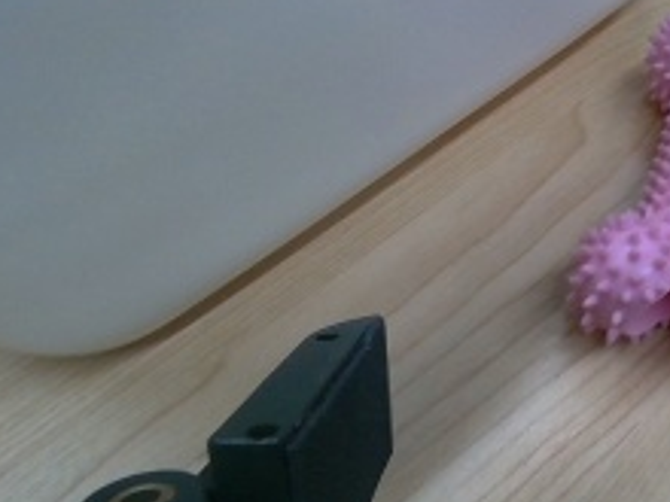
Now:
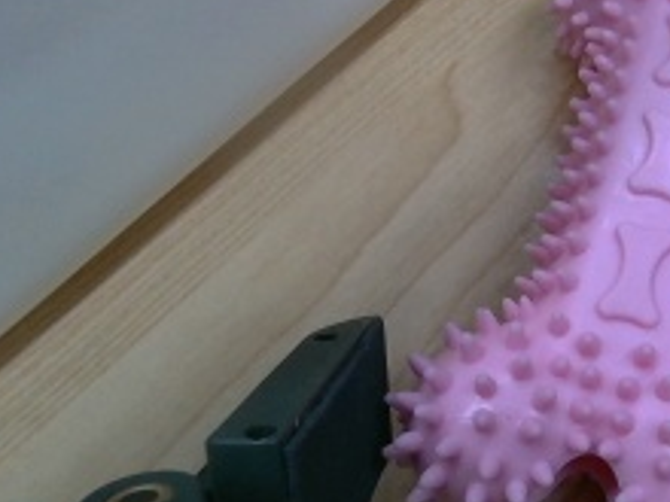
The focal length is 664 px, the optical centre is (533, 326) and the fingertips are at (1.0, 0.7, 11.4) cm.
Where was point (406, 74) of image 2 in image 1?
[550, 104]
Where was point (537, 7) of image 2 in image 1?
[631, 74]
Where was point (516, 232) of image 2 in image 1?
[621, 199]
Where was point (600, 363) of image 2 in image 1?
out of view
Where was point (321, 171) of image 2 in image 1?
[498, 155]
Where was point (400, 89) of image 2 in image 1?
[547, 113]
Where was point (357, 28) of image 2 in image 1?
[528, 72]
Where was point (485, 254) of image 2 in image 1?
[602, 208]
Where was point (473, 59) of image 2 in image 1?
[592, 100]
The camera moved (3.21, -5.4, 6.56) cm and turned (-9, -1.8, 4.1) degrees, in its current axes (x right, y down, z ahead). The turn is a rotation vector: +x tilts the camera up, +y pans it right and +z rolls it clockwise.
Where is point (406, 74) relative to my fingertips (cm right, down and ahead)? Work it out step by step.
Same point in image 1: (550, 104)
Lens distortion: small
With the camera's turn undone = (550, 104) rotated by (9, 1.8, -4.1) degrees = (552, -21)
Disparity in x = 552 - 406 = 146 px
Pixels from centre = 552 - 533 = 19 px
Depth = (focal length * move right - pixels from centre * move ahead) / disparity = (664 * 3.21 - 19 * 6.56) / 146 = (2131.44 - 124.64) / 146 = 2006.8 / 146 = 13.7 cm
Right of the camera = (x - centre x) * depth / focal length = (406 - 533) * 13.7 / 664 = -2.6 cm
Down from the camera = (y - centre y) * depth / focal length = (74 - 326) * 13.7 / 664 = -5.2 cm
From the fingertips = (right, down, depth) - fingertips = (-2.6, -5.2, 13.7) - (1.0, 0.7, 11.4) = (-3.6, -5.9, 2.3) cm
Between the fingers? no
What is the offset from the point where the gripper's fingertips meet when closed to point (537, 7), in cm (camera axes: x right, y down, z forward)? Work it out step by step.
Same point in image 1: (631, 74)
Lens distortion: small
With the camera's turn undone = (631, 74) rotated by (9, 1.8, -4.1) degrees = (637, -64)
Disparity in x = 637 - 537 = 100 px
Pixels from centre = 637 - 533 = 104 px
Depth = (focal length * move right - pixels from centre * move ahead) / disparity = (664 * 3.21 - 104 * 6.56) / 100 = (2131.44 - 682.24) / 100 = 1449.2 / 100 = 14.5 cm
Right of the camera = (x - centre x) * depth / focal length = (537 - 533) * 14.5 / 664 = 0.1 cm
Down from the camera = (y - centre y) * depth / focal length = (7 - 326) * 14.5 / 664 = -7.0 cm
From the fingertips = (right, down, depth) - fingertips = (0.1, -7.0, 14.5) - (1.0, 0.7, 11.4) = (-0.9, -7.7, 3.1) cm
Between the fingers? no
